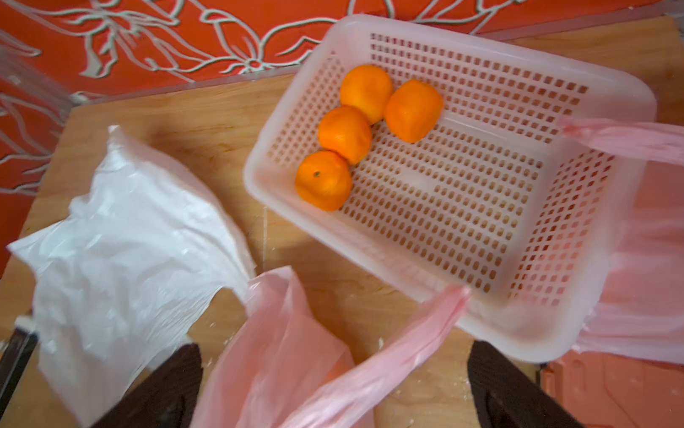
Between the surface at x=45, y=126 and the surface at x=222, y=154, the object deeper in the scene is the surface at x=45, y=126.
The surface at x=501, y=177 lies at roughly 36 cm from the camera.
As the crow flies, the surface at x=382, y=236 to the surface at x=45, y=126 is 82 cm.
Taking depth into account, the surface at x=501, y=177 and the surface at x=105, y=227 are 62 cm apart.
